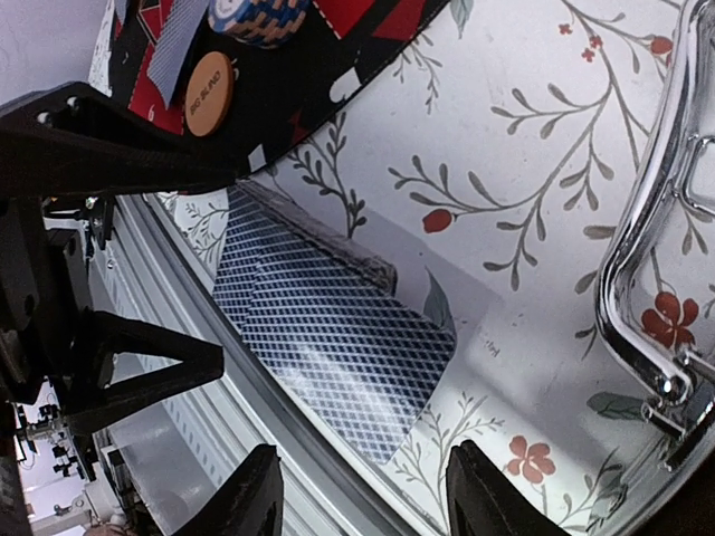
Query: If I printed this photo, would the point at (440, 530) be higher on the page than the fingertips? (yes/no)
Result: No.
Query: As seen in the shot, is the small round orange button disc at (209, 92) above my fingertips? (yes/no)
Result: Yes.
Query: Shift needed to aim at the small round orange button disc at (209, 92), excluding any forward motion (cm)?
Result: Shift 8.2 centimeters left and 9.5 centimeters up.
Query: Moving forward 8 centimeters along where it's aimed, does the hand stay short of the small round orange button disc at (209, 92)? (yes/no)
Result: Yes
